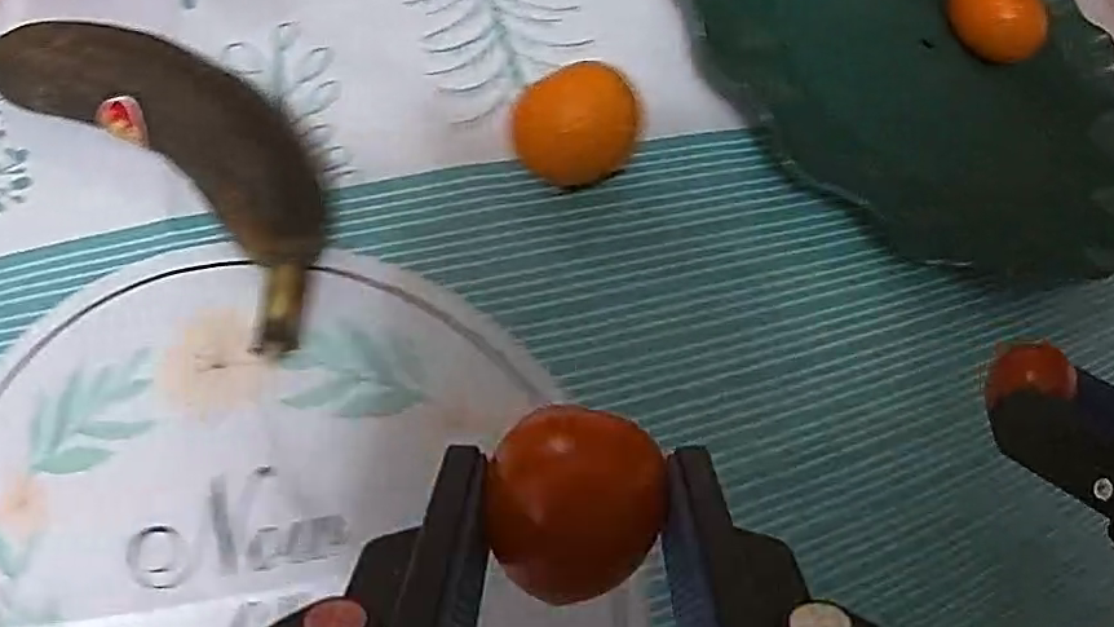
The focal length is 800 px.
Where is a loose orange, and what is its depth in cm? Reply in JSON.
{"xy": [574, 122], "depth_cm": 22.3}
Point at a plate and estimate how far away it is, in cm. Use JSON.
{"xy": [892, 146], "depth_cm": 28.0}
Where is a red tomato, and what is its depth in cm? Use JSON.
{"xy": [574, 519], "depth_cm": 10.7}
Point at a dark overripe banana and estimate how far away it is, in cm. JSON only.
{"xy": [178, 133], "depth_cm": 20.4}
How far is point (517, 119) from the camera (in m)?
0.229
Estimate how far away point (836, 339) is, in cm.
24.7
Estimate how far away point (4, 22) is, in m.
0.238
